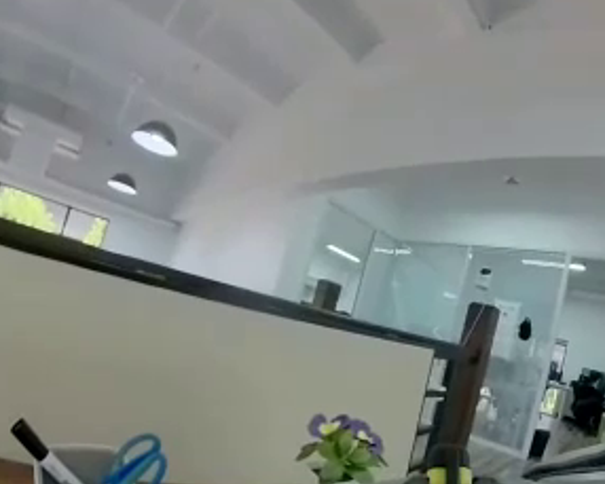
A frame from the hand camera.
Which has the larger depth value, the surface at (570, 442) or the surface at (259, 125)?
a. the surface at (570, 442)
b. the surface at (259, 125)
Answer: b
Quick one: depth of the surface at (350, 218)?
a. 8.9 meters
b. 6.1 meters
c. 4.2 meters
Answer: c
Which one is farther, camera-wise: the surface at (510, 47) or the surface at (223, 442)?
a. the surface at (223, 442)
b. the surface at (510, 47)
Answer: b
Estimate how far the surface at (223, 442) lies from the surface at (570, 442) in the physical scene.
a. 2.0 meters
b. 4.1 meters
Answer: b
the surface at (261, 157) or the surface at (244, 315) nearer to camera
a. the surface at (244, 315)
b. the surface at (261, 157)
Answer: a
